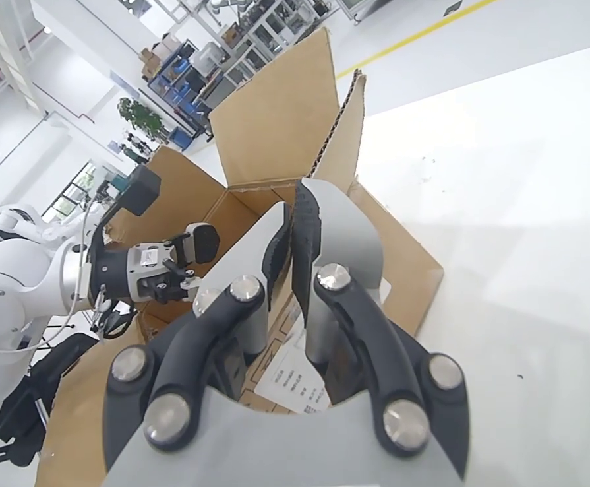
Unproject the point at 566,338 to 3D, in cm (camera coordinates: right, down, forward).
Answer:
(20.1, 7.2, 23.4)

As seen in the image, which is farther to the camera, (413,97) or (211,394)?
(413,97)

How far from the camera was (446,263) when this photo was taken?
1.110 feet

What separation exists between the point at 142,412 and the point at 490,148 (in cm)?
43.2

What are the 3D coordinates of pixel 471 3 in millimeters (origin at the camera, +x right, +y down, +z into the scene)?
(1146, -1548, 1843)

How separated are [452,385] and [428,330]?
0.900 ft

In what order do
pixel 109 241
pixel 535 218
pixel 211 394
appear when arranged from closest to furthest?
pixel 211 394, pixel 535 218, pixel 109 241

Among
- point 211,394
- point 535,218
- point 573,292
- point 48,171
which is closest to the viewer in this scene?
point 211,394

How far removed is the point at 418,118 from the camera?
50.5 centimetres

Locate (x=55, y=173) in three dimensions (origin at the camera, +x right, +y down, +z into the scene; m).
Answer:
(-4.888, -1.380, 6.211)

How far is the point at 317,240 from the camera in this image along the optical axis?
0.309 ft

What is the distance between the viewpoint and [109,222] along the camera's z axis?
0.380m

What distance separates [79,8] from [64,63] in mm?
1892

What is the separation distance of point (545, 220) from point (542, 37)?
5.200ft

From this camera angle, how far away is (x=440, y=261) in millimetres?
344

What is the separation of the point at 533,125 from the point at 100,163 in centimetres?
763.1

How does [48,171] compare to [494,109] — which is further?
[48,171]

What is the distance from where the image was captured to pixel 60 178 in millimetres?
6263

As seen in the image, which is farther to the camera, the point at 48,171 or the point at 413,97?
the point at 48,171

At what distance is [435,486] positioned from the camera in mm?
57

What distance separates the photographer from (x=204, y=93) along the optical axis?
5.301 metres

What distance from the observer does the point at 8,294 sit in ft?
0.976

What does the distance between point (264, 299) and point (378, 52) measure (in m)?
2.952
